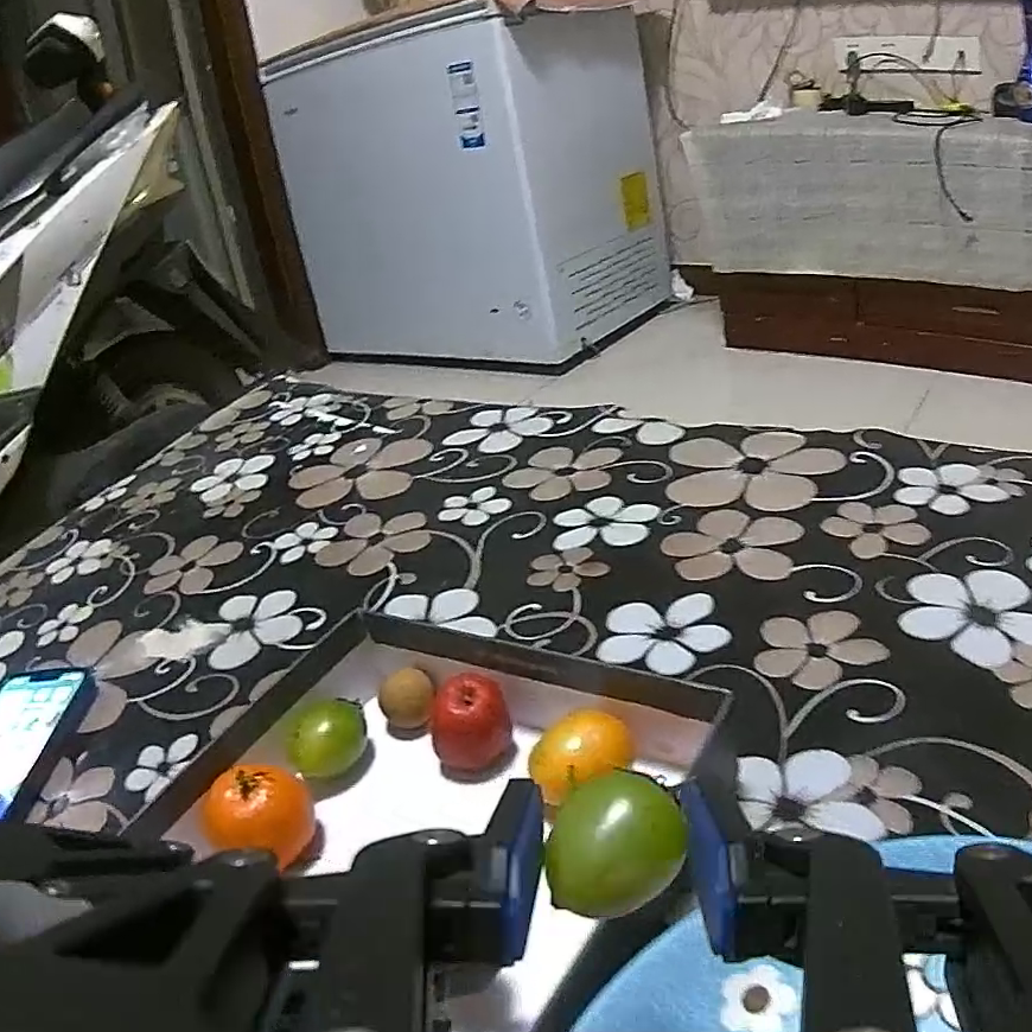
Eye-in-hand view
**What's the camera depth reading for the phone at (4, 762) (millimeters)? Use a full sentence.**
In camera coordinates, the phone at (4, 762) has a depth of 364 millimetres.

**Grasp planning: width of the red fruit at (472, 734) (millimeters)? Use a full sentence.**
The breadth of the red fruit at (472, 734) is about 31 millimetres.

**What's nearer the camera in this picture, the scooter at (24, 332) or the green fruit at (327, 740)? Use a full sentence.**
The nearer to the camera, of the scooter at (24, 332) and the green fruit at (327, 740), is the green fruit.

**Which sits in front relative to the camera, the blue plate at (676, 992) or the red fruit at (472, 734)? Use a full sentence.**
Depth-wise, of the blue plate at (676, 992) and the red fruit at (472, 734), the nearer is the blue plate.

